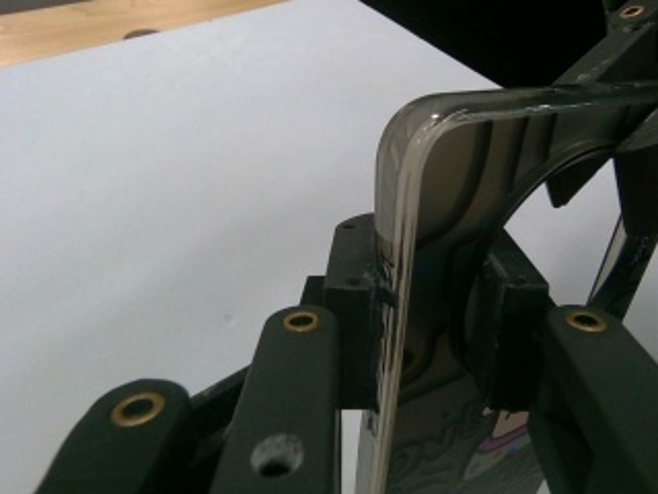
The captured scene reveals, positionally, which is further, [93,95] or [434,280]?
[93,95]

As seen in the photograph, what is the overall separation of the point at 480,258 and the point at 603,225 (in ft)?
1.122

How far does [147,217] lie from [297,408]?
0.798ft

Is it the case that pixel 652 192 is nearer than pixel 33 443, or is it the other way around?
pixel 652 192

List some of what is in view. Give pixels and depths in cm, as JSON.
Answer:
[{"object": "case", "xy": [449, 163], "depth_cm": 7.3}]

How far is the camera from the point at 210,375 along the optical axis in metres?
0.220

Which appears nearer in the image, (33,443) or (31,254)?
(33,443)

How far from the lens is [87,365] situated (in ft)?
0.702

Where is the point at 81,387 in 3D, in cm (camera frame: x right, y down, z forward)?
(-10.9, 6.2, 20.7)

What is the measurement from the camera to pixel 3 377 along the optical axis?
204mm

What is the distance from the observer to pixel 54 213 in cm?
26.3

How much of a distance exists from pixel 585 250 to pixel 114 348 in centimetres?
32.5

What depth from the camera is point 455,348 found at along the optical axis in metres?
0.089

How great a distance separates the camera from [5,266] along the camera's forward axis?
0.779 feet

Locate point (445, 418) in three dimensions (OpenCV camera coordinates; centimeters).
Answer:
(2.6, 3.8, 9.7)

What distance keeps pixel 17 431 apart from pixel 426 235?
199 mm

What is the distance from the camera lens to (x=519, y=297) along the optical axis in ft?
0.243

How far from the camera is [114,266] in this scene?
0.249 meters
